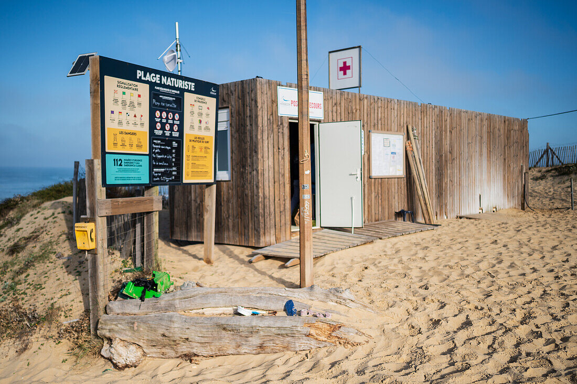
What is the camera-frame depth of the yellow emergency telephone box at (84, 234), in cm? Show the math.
Edge pixels: (85, 222), (85, 250)
Physical size across the view ~ 31.9 cm
Size in the image = 250 - 222 = 28 px
Focal length ~ 390 px
Distance from the camera = focal length * physical size / size in the image = 390 * 31.9 / 28 = 444.3 cm
